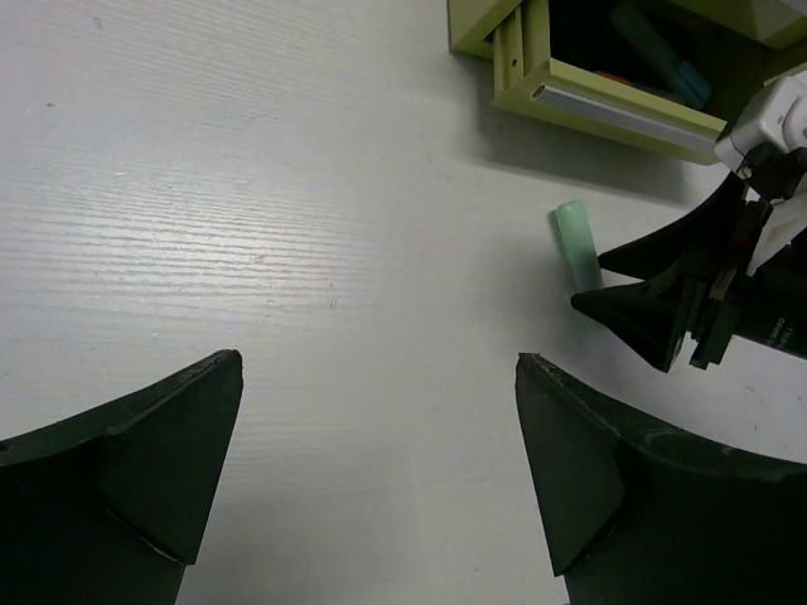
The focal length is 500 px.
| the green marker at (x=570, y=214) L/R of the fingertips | Right. |
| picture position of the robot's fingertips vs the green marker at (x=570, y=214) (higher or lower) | Lower. |
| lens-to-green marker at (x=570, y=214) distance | 365 mm. |
